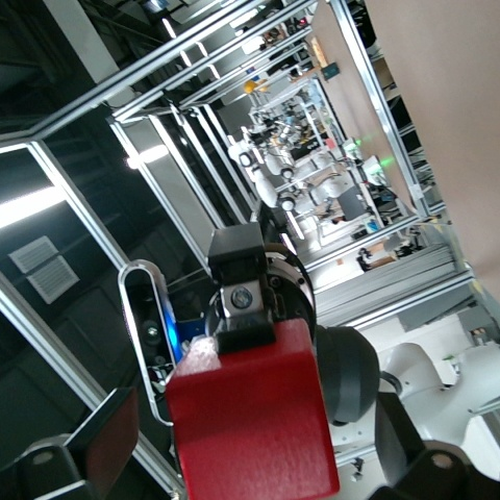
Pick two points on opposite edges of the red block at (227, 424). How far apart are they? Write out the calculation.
Real size ≈ 5.5 cm
Opposite edges: (174, 436), (323, 405)
Size in the image = √((323 − 174)² + (436 − 405)²) = 152 px
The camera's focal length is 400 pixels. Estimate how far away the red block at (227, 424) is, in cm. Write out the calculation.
Depth = focal length × real size / size in the image = 400 × 5.5 / 152 = 14.5 cm
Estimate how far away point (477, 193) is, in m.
1.037
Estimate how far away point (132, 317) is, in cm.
28.4
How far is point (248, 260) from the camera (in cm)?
18.9
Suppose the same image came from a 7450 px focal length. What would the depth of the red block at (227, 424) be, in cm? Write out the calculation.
Depth = focal length × real size / size in the image = 7450 × 5.5 / 152 = 269.6 cm
